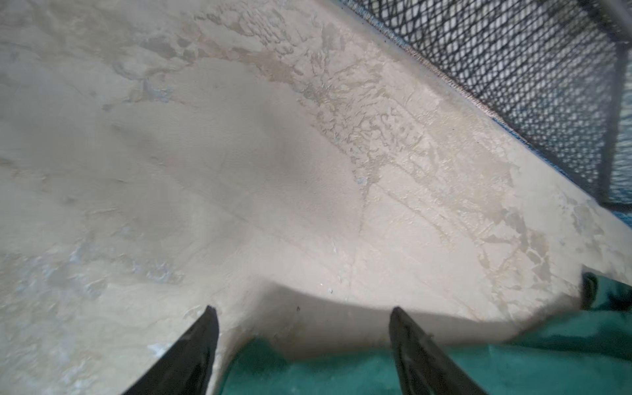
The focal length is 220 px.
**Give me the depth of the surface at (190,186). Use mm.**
136 mm

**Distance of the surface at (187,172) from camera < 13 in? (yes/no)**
Yes

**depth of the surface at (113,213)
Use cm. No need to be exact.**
12 cm

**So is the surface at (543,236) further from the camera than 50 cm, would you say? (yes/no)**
No

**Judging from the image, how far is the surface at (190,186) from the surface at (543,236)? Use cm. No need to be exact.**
34 cm

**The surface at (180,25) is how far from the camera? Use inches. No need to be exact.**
6 in

